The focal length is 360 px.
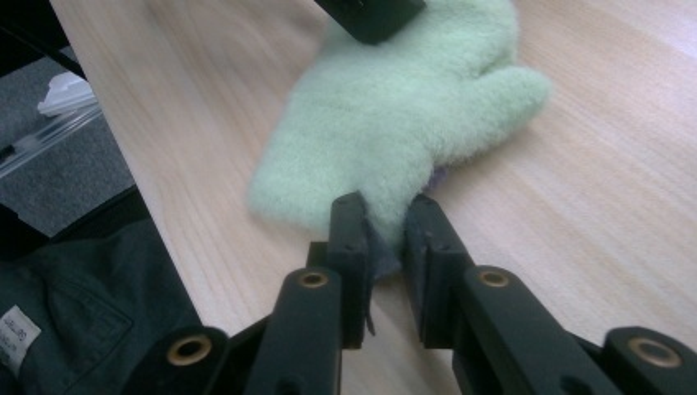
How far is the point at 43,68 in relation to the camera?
4.123 ft

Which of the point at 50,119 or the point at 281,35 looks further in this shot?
the point at 50,119

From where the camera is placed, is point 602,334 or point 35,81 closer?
point 602,334

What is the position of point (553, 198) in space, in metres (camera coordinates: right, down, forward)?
(0.064, 0.000, 0.111)

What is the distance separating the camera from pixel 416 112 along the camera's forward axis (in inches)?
3.76

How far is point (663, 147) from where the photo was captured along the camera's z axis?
0.113 meters

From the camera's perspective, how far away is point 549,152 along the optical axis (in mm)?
118

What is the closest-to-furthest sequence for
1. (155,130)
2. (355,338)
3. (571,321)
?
1. (355,338)
2. (571,321)
3. (155,130)

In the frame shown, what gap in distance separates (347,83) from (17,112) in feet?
5.089

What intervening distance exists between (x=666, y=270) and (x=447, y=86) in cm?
7.8

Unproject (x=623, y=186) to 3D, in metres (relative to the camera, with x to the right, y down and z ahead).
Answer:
(0.085, -0.003, 0.109)

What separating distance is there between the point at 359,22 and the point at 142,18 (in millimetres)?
152

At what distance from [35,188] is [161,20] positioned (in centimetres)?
115.8

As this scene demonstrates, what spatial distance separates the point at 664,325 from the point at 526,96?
0.069 meters

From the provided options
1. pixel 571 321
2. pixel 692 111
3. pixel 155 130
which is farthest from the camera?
pixel 155 130

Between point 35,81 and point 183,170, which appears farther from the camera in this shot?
point 35,81

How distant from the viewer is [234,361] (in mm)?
58

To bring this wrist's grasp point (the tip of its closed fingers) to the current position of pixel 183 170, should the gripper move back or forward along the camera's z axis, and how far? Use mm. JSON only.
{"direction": "forward", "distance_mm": 27}

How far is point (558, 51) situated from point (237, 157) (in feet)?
0.427

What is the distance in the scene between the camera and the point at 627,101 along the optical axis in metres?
0.122

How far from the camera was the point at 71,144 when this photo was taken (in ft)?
3.512

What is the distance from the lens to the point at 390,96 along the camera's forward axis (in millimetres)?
97

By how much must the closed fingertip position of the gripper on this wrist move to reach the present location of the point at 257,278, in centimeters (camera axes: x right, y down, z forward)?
(-3.8, 2.0, 0.3)

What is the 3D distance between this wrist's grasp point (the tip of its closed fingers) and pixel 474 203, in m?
0.032

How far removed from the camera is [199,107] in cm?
15.3

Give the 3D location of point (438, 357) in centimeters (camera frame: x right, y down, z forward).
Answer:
(2.5, 4.4, 9.7)

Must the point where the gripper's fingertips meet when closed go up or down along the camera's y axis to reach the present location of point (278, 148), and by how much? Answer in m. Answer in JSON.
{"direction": "up", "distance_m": 0.021}
